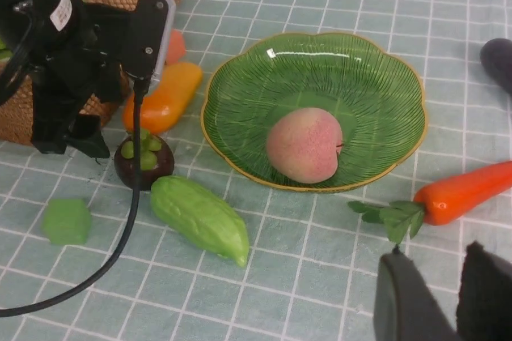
- Suppose the bitter gourd gets towed away from the eggplant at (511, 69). Which side of the bitter gourd is at the front, right or left?
1. right 2. left
- 2. left
- Would recording the width of the bitter gourd in place of the width of the green plate at (330, 72) underestimate or overestimate the true width of the green plate at (330, 72)?
1. overestimate 2. underestimate
- 2. underestimate
- Turned a quarter turn clockwise, would the bitter gourd sit above the eggplant in the picture?
1. yes 2. no
- 1. yes
- Would the green cube at (68, 218) have to move rightward in the image to sit directly above or below the carrot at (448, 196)?
1. yes 2. no
- 1. yes
- Scanning sideways across the image, starting from which edge, right or left, would the carrot turn up later?
1. right 2. left
- 2. left
- Suppose the image is rotated 180 degrees. Which of the eggplant or the green cube at (68, 218) would end up nearer the bottom edge?
1. the green cube 2. the eggplant
- 2. the eggplant
